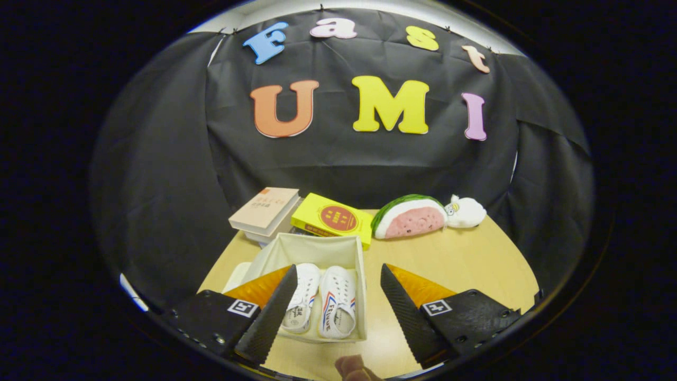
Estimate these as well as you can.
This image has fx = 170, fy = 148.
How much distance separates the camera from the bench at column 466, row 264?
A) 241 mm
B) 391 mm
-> B
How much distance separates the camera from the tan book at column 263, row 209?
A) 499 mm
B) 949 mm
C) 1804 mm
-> A
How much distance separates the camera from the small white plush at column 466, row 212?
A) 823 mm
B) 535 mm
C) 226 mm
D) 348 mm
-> B
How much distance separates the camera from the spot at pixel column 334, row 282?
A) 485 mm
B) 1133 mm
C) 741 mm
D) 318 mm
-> D
